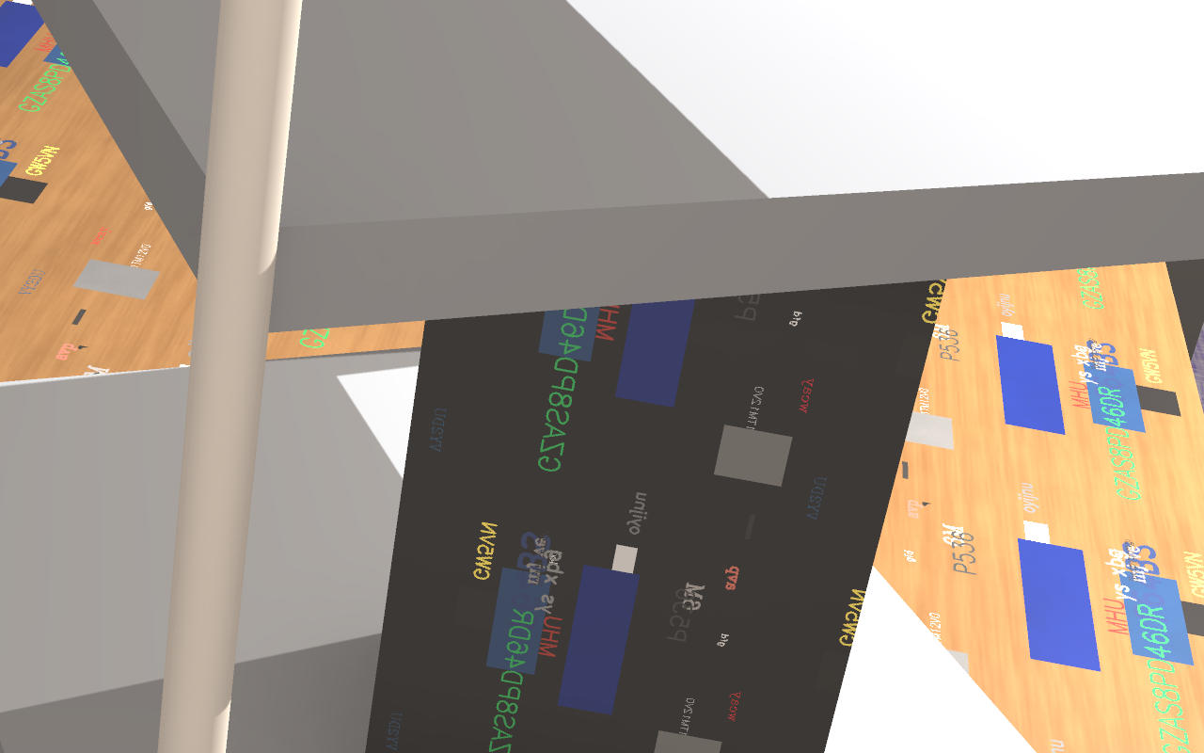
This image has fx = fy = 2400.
Q: How far does pixel 380,287 lie from the point of view of this shot (inches)? Answer in a sentence.
A: The estimated depth of pixel 380,287 from the camera is 13.6 in.
Q: Which is further off, pixel 271,57 or pixel 427,81? Answer in a sentence.
A: Comparing how far pixel 271,57 and pixel 427,81 are from the camera, the farther is pixel 427,81.
Q: Could you check which is nearer to the camera, pixel 1024,378 or pixel 392,437? Answer in a sentence.
A: Of pixel 392,437 and pixel 1024,378, the one nearer the lens is pixel 392,437.
Q: For the log: distance between pixel 80,45 and pixel 380,287 (inches)? Answer in a sentence.
A: The distance separating pixel 80,45 and pixel 380,287 is roughly 3.5 in.
